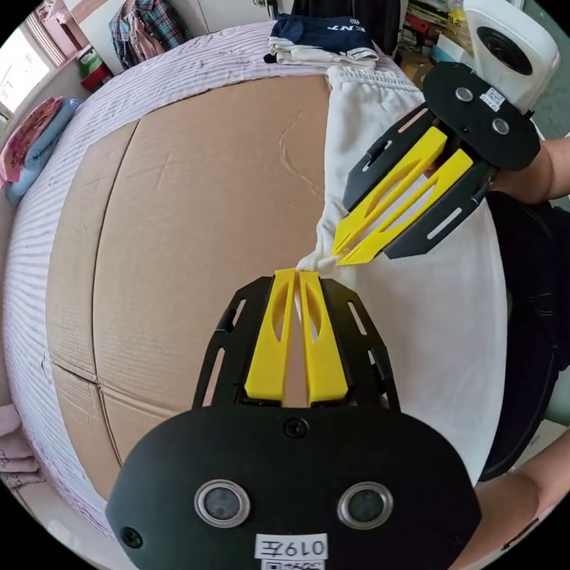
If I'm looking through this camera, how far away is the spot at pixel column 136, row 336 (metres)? 0.336 m.
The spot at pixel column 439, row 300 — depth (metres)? The camera is 0.284 m from the spot at pixel column 439, row 300.
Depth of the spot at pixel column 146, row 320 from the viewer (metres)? Approximately 0.337 m.
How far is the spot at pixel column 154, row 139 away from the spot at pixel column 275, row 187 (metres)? That's roughly 0.411 m.
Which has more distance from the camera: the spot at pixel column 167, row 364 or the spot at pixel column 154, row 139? The spot at pixel column 154, row 139.
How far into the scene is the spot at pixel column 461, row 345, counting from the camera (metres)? The depth is 0.276 m.
